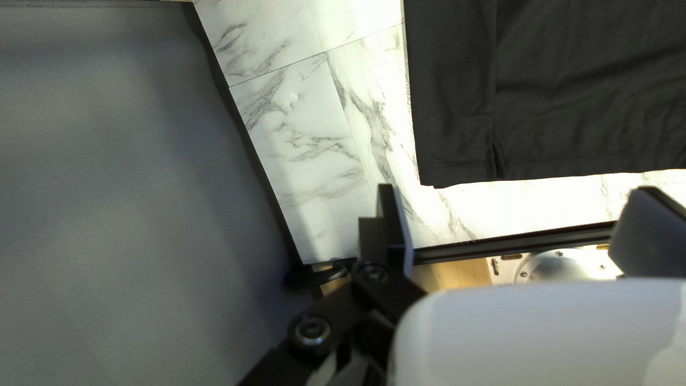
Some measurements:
Operator: Would you say the point at x=431, y=151 lies more than 13 inches from where the camera is?
A) No B) Yes
Robot: B
Operator: For this image, determine the depth of the point at x=408, y=301.
A) 4 inches B) 18 inches C) 8 inches D) 39 inches
Robot: A
Operator: How far off is the point at x=408, y=301 from the point at x=504, y=101?
A) 17 inches B) 29 inches C) 6 inches D) 10 inches
Robot: A
Operator: Is the camera closer to the point at x=545, y=69 than to the point at x=364, y=250?
A) No B) Yes
Robot: A
Operator: Distance of the point at x=629, y=147 from the lens?
A) 18 inches B) 9 inches C) 3 inches D) 5 inches
Robot: A
Operator: How far does the camera sit from the point at x=309, y=69?
A) 6 inches B) 21 inches C) 11 inches D) 38 inches
Robot: B
Operator: Depth to the point at x=504, y=101, please.
A) 9 inches B) 4 inches C) 18 inches
Robot: C
